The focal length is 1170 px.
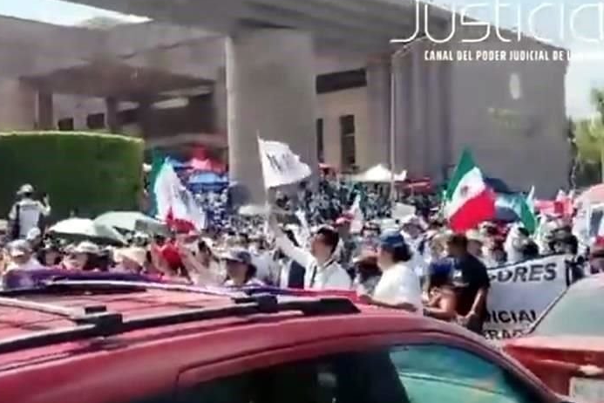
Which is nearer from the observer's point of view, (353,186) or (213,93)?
(353,186)

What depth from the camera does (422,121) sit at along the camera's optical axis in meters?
49.5

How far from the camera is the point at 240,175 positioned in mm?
40622

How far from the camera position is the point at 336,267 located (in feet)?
27.4

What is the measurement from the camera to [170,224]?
48.5 ft

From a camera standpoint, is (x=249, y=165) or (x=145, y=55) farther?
(x=145, y=55)

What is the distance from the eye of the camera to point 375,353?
9.82 feet

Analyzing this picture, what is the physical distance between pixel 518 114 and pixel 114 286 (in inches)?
2080

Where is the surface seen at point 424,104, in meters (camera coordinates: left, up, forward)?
(-5.15, 4.10, 49.66)

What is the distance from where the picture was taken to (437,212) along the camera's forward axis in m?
34.0

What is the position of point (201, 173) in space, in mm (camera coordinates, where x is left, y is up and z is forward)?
(3116, 882, 36267)

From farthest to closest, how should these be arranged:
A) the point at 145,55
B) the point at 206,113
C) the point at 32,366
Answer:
the point at 206,113 > the point at 145,55 > the point at 32,366

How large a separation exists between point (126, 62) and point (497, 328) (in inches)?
1737

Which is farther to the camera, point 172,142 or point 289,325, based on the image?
point 172,142

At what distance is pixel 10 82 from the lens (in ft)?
183

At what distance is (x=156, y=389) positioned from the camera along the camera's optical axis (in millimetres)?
2394

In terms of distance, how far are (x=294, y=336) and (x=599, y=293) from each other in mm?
4562

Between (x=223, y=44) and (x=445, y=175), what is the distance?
1215 cm

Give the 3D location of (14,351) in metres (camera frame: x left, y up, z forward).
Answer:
(0.57, -0.30, 2.30)

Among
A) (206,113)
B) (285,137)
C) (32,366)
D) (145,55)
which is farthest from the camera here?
(206,113)

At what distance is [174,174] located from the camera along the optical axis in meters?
14.7

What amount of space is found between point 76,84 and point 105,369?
5671 cm

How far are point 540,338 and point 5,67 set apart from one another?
45.5m
